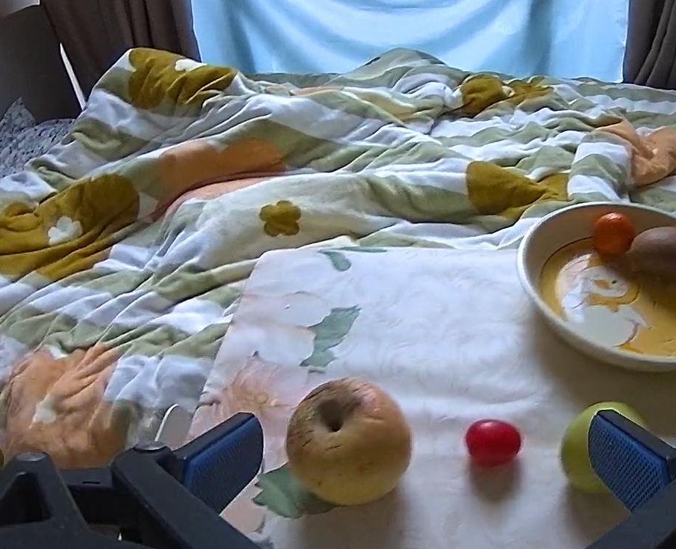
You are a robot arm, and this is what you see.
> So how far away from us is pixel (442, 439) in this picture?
32.8 centimetres.
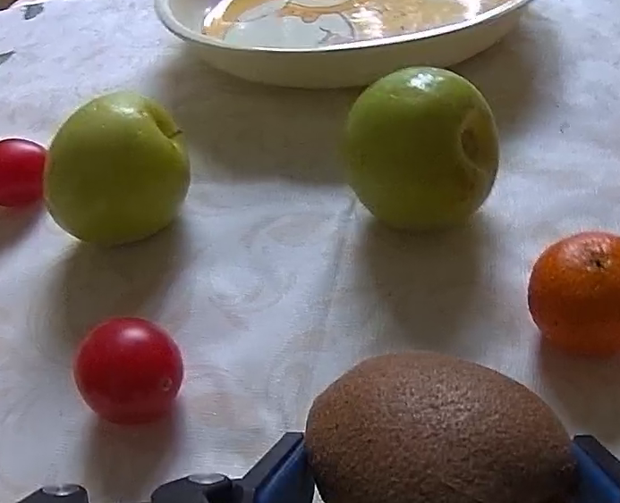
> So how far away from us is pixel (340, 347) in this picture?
19.4 centimetres.
